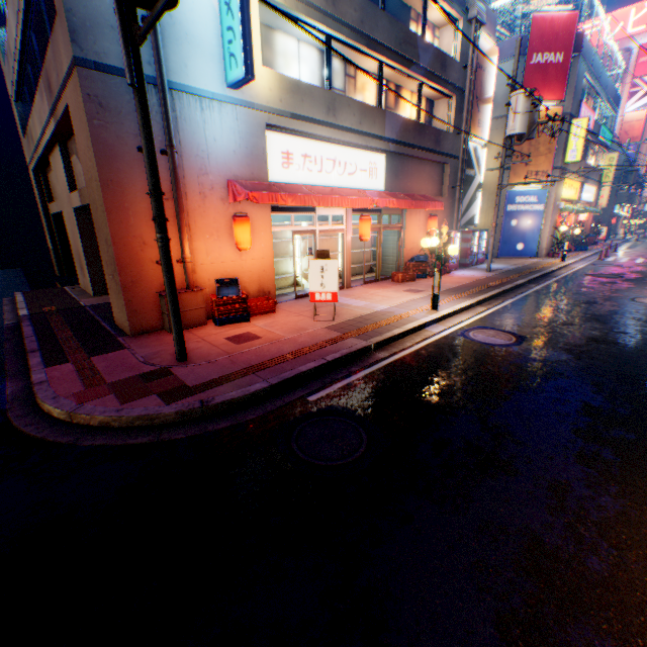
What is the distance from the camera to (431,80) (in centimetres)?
1418

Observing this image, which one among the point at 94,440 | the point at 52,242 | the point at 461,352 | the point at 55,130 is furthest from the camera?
the point at 52,242

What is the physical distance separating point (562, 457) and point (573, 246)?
31.9 meters

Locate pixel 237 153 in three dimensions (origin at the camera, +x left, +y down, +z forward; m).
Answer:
(2.38, -4.70, 8.92)

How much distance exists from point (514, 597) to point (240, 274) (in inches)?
355

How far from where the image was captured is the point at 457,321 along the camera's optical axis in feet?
31.0

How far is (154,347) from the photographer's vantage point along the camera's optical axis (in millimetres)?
7344

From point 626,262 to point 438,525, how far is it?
26821 millimetres

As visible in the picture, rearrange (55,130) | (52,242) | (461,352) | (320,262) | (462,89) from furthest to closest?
(52,242), (462,89), (55,130), (320,262), (461,352)

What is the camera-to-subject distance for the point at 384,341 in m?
7.65

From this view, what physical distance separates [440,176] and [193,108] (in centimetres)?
1302

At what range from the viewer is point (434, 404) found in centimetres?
524

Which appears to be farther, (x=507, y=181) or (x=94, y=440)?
(x=507, y=181)

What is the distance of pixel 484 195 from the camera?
21938 millimetres

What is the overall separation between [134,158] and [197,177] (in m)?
1.44

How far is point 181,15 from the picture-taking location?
291 inches

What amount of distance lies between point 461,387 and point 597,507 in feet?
8.45

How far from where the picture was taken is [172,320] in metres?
6.27

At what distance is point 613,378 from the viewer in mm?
5996

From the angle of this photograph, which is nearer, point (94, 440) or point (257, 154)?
point (94, 440)

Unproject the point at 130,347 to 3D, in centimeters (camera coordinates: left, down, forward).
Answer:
(438, 54, 736)

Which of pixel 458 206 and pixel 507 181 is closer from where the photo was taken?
pixel 458 206

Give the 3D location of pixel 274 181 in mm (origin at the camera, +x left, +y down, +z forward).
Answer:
(1539, -4459, 10156)
